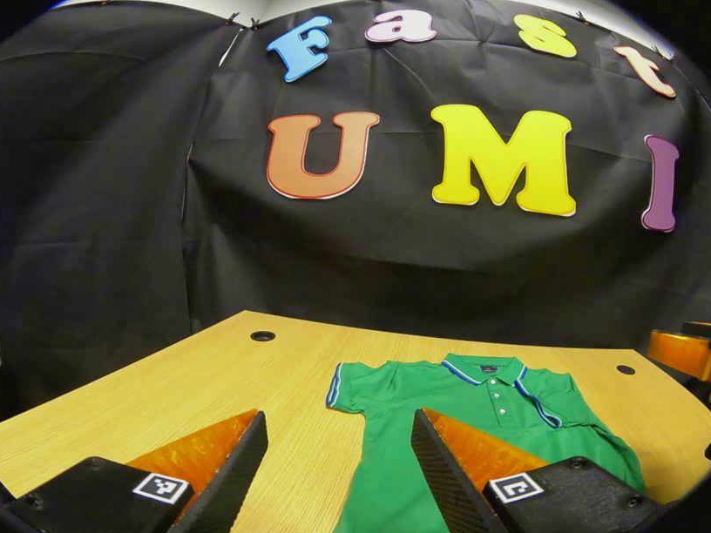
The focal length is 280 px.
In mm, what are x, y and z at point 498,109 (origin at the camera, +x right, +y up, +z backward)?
(371, 474, -550)

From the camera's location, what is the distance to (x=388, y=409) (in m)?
0.330

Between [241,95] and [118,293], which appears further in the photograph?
[241,95]

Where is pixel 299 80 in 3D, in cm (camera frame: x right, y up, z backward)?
(-17.6, 70.3, -71.7)

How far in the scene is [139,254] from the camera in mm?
651

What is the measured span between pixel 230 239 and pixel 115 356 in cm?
55.5

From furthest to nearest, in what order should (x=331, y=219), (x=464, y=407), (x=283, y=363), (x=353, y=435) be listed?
(x=331, y=219) > (x=283, y=363) > (x=464, y=407) > (x=353, y=435)

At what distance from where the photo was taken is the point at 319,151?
2.302 feet

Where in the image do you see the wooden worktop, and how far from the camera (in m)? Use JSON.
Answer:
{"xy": [185, 389], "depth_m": 0.328}

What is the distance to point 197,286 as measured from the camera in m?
0.787

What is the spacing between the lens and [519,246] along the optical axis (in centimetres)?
57.2

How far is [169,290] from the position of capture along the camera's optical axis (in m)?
0.749

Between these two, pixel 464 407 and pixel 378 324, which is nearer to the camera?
pixel 464 407

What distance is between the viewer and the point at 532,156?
0.534 m

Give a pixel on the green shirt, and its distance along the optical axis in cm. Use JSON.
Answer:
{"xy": [489, 407], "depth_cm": 32.3}

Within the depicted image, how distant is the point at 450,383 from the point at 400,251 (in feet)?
1.206

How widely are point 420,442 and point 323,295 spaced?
63.0cm

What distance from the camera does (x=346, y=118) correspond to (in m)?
0.689

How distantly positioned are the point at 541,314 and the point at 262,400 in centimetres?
65.2
